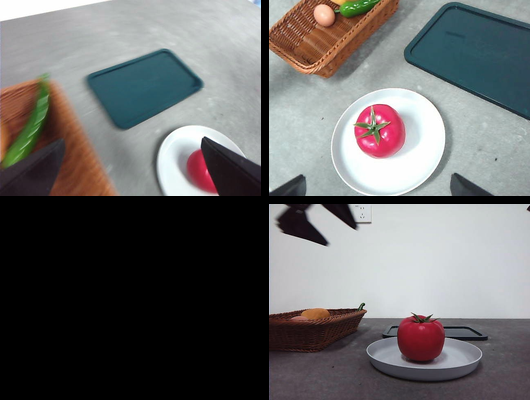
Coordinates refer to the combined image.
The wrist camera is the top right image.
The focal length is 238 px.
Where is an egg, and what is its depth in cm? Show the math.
Location: (324, 14)
Endpoints: (314, 19), (334, 12)
Size in the image = √((334 − 314)² + (19 − 12)²) = 21 px
Physical size ≈ 4.6 cm
Distance = focal length × physical size / size in the image = 238 × 4.6 / 21 = 52.1 cm
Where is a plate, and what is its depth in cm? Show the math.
Location: (422, 156)
Endpoints: (331, 143), (444, 143)
Size in the image = 444 − 331 = 113 px
Physical size ≈ 18.4 cm
Distance = focal length × physical size / size in the image = 238 × 18.4 / 113 = 38.8 cm
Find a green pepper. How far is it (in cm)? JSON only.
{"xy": [358, 7], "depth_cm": 50.8}
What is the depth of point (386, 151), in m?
0.34
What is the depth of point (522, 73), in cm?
37.8
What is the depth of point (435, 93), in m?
0.41
